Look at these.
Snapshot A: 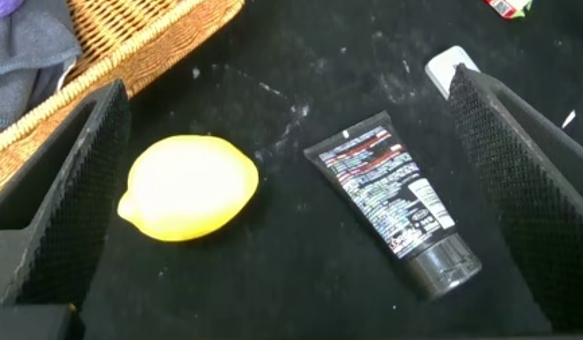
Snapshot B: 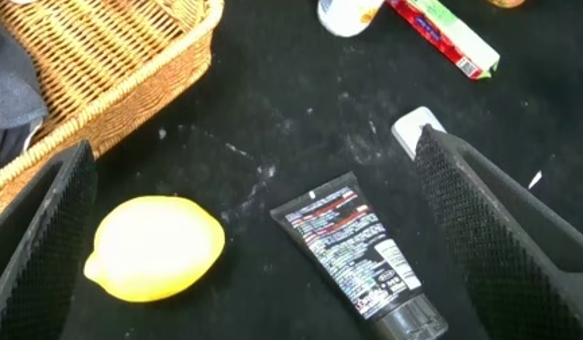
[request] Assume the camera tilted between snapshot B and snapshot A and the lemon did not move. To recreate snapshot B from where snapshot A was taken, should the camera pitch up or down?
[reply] up
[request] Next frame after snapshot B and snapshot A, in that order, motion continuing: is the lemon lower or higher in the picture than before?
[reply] higher
